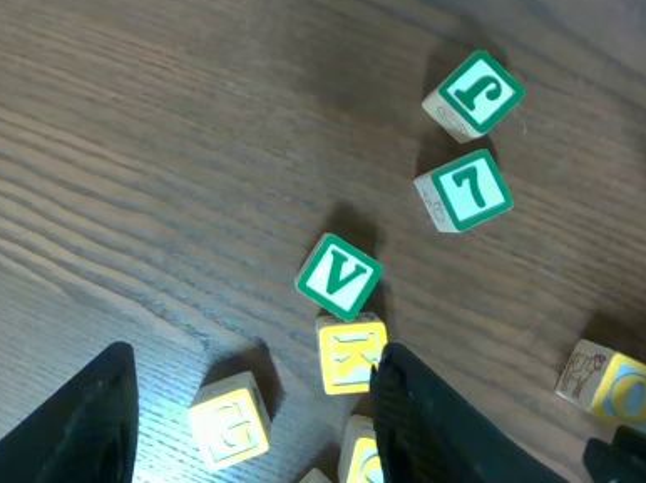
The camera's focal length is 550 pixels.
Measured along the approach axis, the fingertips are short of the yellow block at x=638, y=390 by 10.1 cm.
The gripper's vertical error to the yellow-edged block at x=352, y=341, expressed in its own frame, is 10.0 cm down.
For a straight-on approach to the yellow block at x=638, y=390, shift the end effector 17.1 cm to the right and 11.3 cm down.
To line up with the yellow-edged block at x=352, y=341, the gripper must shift right.
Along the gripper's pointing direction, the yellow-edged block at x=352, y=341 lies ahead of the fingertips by 11.7 cm.
